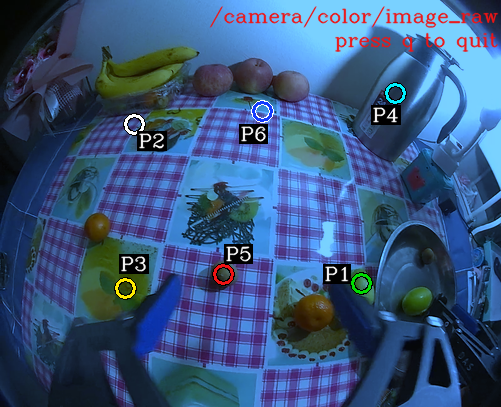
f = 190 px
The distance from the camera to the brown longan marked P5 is 173 millimeters.
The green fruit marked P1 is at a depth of 173 millimeters.
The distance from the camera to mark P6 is 304 millimeters.
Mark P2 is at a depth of 267 millimeters.
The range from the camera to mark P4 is 197 millimeters.
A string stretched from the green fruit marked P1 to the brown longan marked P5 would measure 143 millimeters.
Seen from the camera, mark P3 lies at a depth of 173 millimeters.
